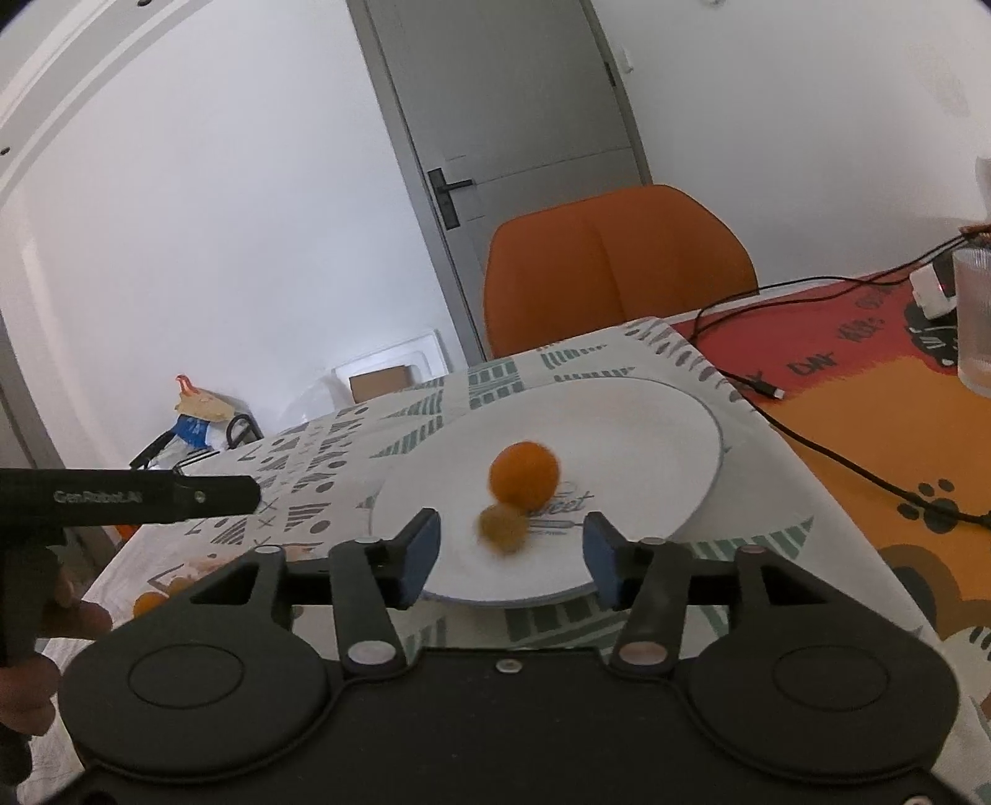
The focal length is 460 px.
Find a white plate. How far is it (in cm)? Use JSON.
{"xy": [638, 448], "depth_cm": 28.1}
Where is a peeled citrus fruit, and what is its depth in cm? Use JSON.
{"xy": [524, 474], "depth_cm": 26.4}
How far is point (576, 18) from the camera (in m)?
1.282
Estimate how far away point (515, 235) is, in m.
0.764
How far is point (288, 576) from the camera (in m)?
0.082
